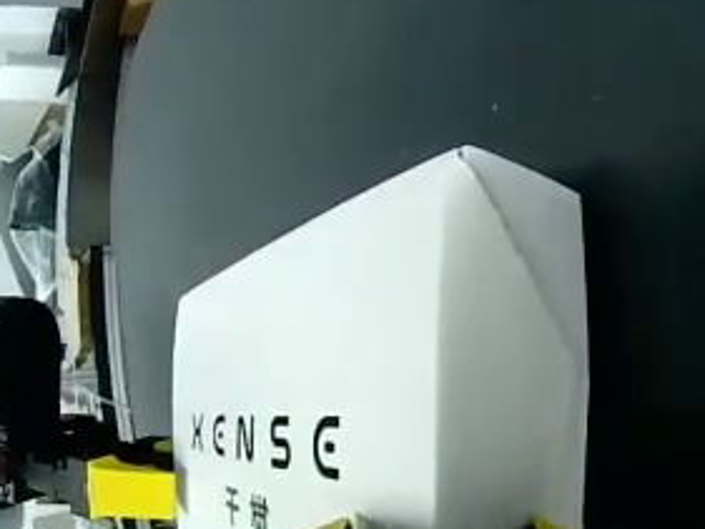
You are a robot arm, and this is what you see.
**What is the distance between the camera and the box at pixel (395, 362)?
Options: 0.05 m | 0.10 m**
0.10 m

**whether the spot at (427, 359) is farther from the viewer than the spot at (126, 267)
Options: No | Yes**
No

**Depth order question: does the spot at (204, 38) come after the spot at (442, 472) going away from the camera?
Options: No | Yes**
Yes

